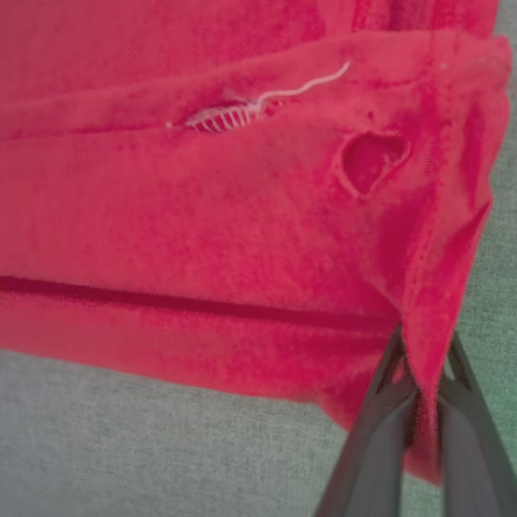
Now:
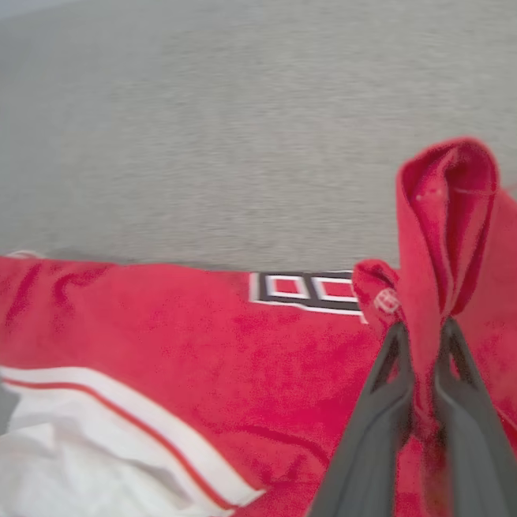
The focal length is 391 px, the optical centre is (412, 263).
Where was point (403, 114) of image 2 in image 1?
out of view
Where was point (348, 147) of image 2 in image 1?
out of view
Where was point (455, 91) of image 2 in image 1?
out of view
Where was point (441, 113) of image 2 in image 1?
out of view
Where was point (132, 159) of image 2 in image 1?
out of view
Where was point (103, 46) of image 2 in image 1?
out of view
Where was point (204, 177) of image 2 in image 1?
out of view
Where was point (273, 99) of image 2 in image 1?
out of view
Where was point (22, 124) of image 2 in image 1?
out of view
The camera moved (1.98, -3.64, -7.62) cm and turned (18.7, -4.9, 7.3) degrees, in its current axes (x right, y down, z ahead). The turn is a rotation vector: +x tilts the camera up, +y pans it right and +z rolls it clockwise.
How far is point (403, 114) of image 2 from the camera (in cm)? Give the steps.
Same point in image 1: out of view, so can't triangulate
Depth by eye ≈ 22.8 cm
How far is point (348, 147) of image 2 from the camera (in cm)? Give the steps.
Same point in image 1: out of view, so can't triangulate
Depth by eye ≈ 22.4 cm
